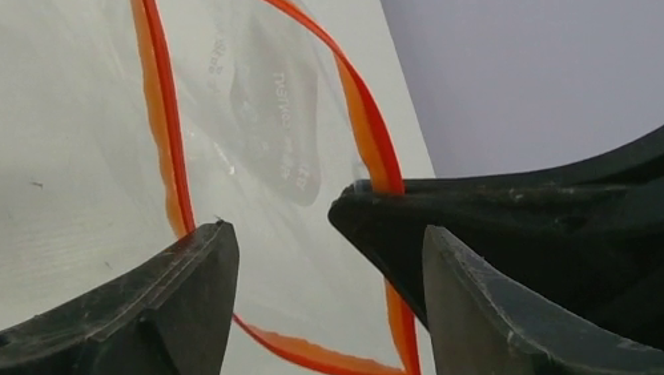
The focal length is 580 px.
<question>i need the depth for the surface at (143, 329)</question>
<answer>88 mm</answer>
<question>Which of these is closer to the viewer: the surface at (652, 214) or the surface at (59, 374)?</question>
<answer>the surface at (59, 374)</answer>
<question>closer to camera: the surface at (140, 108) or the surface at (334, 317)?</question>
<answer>the surface at (140, 108)</answer>
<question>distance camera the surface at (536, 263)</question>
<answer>172 mm</answer>
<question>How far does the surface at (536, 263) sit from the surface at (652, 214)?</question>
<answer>36 mm</answer>
